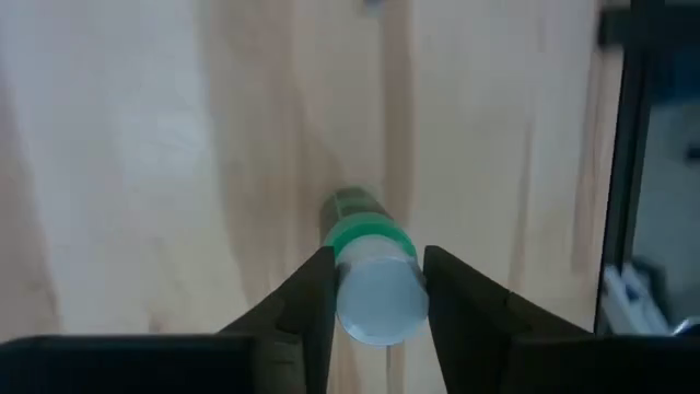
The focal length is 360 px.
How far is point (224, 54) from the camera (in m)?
0.178
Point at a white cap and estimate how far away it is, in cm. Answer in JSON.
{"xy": [383, 296], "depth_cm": 9.6}
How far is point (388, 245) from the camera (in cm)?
10.4
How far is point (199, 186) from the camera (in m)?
0.189
